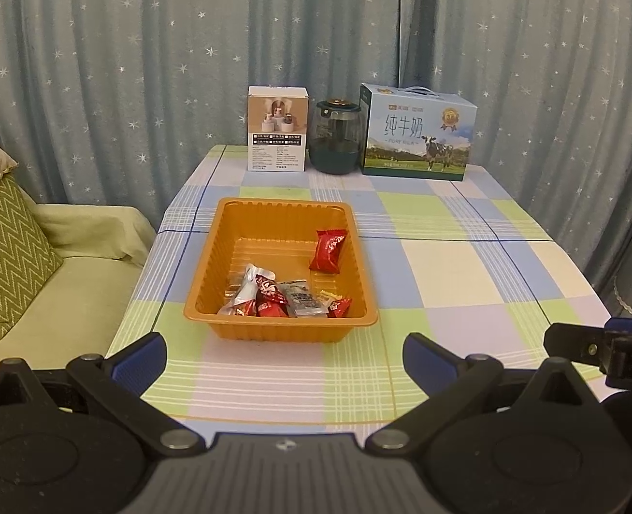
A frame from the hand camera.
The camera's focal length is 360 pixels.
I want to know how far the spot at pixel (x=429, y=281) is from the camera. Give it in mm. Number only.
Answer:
552
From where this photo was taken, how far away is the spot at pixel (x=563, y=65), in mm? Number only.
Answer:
872
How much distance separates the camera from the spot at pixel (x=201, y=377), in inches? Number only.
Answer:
15.0
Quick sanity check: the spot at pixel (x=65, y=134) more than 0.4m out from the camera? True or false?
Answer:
true
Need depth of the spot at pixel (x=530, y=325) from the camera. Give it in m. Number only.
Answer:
0.482
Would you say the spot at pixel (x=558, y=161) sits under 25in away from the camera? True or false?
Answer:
false
